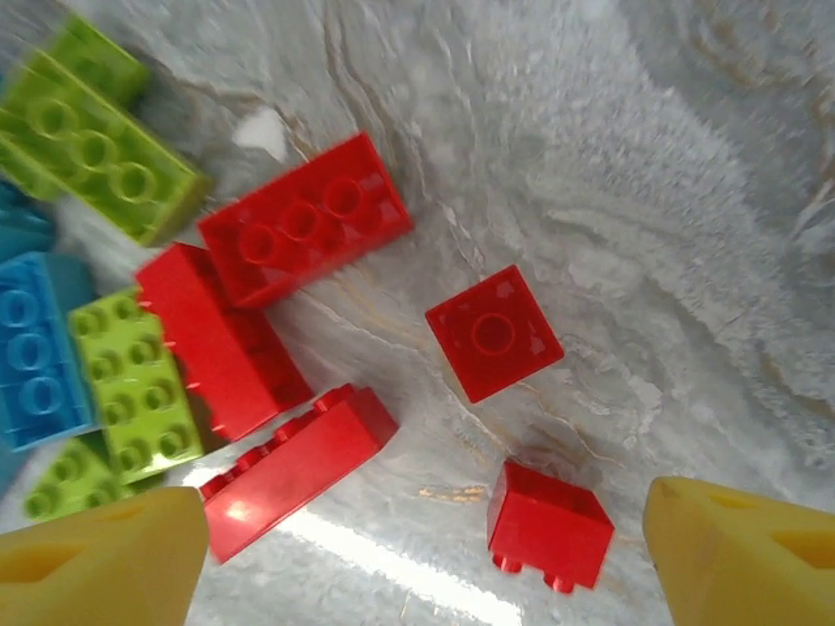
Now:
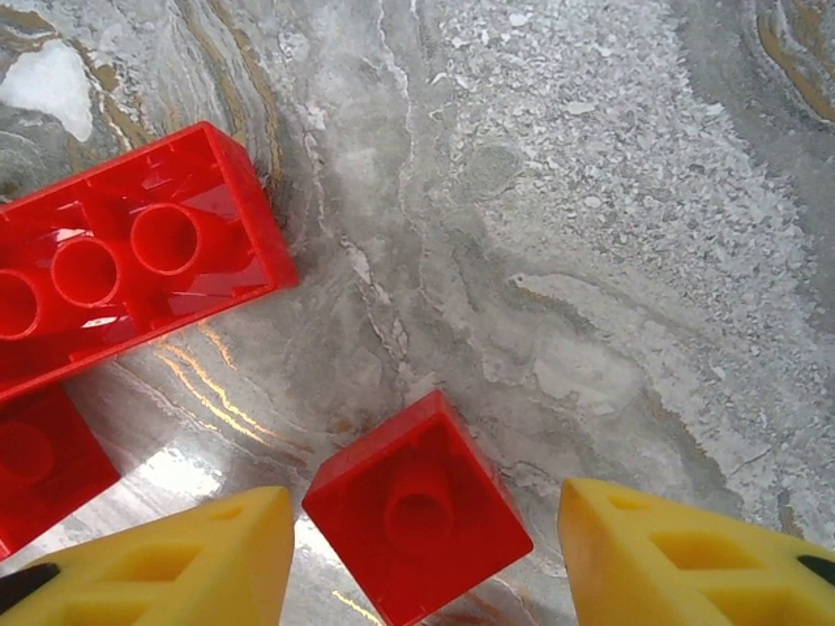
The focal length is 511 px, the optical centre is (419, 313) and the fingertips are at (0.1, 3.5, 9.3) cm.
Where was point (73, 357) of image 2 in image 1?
[290, 272]
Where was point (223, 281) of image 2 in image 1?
[373, 221]
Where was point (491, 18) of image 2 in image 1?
[518, 59]
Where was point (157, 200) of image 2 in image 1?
[338, 177]
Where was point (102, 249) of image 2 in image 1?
[307, 208]
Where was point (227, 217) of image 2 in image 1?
[373, 185]
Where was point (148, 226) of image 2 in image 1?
[333, 191]
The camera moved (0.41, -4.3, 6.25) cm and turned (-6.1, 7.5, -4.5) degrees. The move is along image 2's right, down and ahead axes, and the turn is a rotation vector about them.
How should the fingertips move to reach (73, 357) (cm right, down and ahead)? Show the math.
Match in image 1: (290, 272)
Lens distortion: small
With the camera's turn undone = (290, 272) rotated by (6.1, -7.5, 4.5) degrees = (219, 200)
Shift in y = 200 - 357 = -157 px
Pixels from centre = 200 - 313 = -113 px
Depth = (focal length · move down - pixels from centre · move ahead) / shift = (511 · (-4.3) - (-113) · 6.25) / (-157) = (-2197.3 - (-706.25)) / (-157) = -1491.05 / (-157) = 9.5 cm
Right of the camera = (x - centre x) · depth / focal length = (73 - 419) · 9.5 / 511 = -6.4 cm
Down from the camera = (y - centre y) · depth / focal length = (357 - 313) · 9.5 / 511 = 0.8 cm
Offset = (right, down, depth) - fingertips = (-6.4, 0.8, 9.5) - (0.1, 3.5, 9.3) = (-6.5, -2.7, 0.2) cm
Between the fingers? no
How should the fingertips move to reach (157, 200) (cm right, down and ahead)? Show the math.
Match in image 1: (338, 177)
Lens distortion: small
With the camera's turn undone = (338, 177) rotated by (6.1, -7.5, 4.5) degrees = (277, 103)
Shift in x = 277 - 157 = 120 px
Pixels from centre = 277 - 419 = -142 px
Depth = (focal length · move right - pixels from centre · move ahead) / shift = (511 · 0.41 - (-142) · 6.25) / 120 = (209.51 - (-887.5)) / 120 = 1097.01 / 120 = 9.1 cm
Right of the camera = (x - centre x) · depth / focal length = (157 - 419) · 9.1 / 511 = -4.7 cm
Down from the camera = (y - centre y) · depth / focal length = (200 - 313) · 9.1 / 511 = -2.0 cm
Offset = (right, down, depth) - fingertips = (-4.7, -2.0, 9.1) - (0.1, 3.5, 9.3) = (-4.8, -5.5, -0.2) cm
Between the fingers? no
